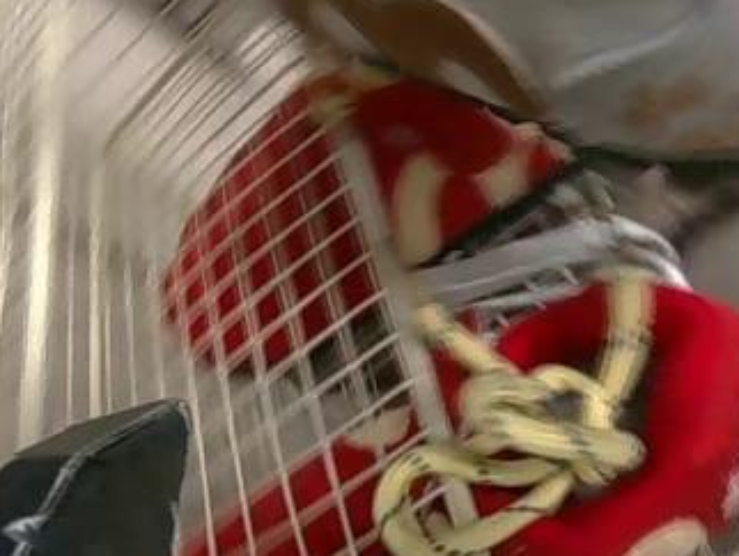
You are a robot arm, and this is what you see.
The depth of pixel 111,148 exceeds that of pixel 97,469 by 0.25 m.
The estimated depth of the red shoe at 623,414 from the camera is 0.15 m.
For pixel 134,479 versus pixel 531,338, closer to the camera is pixel 134,479.
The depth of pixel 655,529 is 0.15 m.
